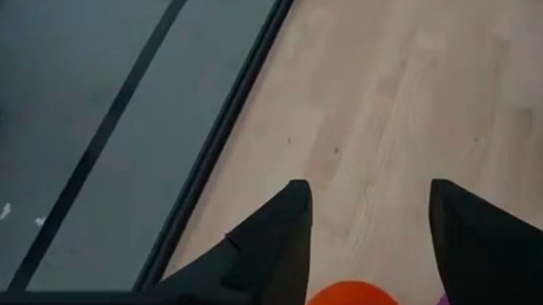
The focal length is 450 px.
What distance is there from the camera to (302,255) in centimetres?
9.3

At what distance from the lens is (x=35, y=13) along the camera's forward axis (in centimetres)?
216.5

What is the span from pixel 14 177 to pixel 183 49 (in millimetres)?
750

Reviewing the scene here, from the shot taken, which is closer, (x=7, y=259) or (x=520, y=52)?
(x=520, y=52)

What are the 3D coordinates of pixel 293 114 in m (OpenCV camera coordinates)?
(0.032, -0.053, 0.632)

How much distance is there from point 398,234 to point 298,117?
21.3 cm

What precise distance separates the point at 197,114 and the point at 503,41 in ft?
3.88

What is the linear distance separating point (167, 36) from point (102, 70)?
28.8 centimetres

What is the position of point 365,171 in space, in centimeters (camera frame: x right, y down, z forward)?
(11.9, 2.4, 56.0)

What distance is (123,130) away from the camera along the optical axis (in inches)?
66.33

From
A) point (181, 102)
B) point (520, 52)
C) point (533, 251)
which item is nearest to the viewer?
point (533, 251)

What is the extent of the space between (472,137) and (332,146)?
0.18 m

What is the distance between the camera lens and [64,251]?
153.9cm

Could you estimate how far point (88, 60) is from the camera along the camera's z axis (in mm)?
1910

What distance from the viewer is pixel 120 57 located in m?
1.86

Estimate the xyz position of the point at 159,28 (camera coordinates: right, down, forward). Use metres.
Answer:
(-0.444, -0.502, 1.862)

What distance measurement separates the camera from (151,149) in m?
1.60

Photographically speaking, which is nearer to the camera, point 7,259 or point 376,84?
point 376,84

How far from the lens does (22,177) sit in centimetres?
173.9

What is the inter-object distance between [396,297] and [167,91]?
1367 millimetres

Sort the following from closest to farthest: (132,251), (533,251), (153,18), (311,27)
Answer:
(533,251) → (311,27) → (132,251) → (153,18)

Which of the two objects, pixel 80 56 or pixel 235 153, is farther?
pixel 80 56

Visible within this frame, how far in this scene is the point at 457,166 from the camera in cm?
52.1
